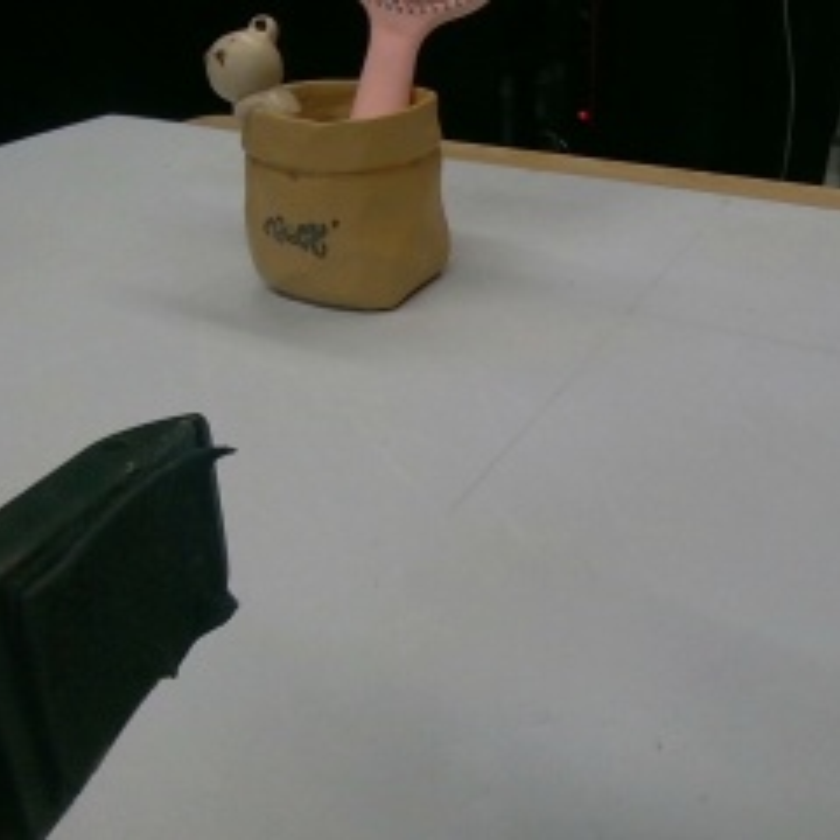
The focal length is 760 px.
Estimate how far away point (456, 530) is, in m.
0.205
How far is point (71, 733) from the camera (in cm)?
6.2
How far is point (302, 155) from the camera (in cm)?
27.5
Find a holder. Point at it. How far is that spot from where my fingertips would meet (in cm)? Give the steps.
Where the fingertips would meet: at (590, 463), depth ≈ 11.2 cm
Holder: at (348, 194), depth ≈ 28.2 cm
Forward = object depth - fingertip depth = 28.2 - 11.2 = 17.0 cm
Right of the fingertips ≈ -7.6 cm
Down from the fingertips ≈ -9.0 cm
Straight-line distance = √(forward² + right² + down²) = √(17.0² + (-7.6)² + (-9.0)²) = 20.7 cm
